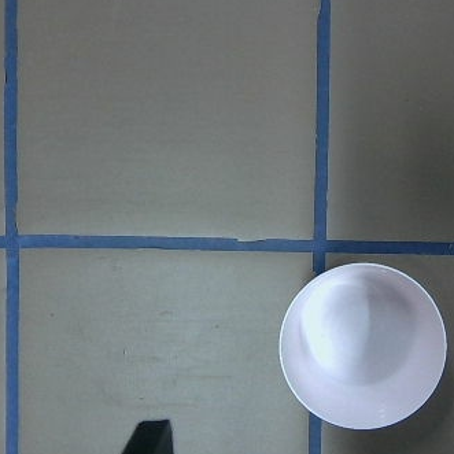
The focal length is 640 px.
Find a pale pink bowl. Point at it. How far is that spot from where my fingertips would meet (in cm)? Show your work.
Where the fingertips would meet: at (362, 430), depth ≈ 16.0 cm
Pale pink bowl: at (362, 346), depth ≈ 48.5 cm
Forward = object depth − fingertip depth = 48.5 − 16.0 = 32.5 cm
Right of the fingertips ≈ 2.5 cm
Down from the fingertips ≈ 5.2 cm
Distance = √(forward² + right² + down²) = √(32.5² + 2.5² + 5.2²) = 33.0 cm
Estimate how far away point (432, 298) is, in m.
0.488
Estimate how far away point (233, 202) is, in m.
0.485
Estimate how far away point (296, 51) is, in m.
0.479
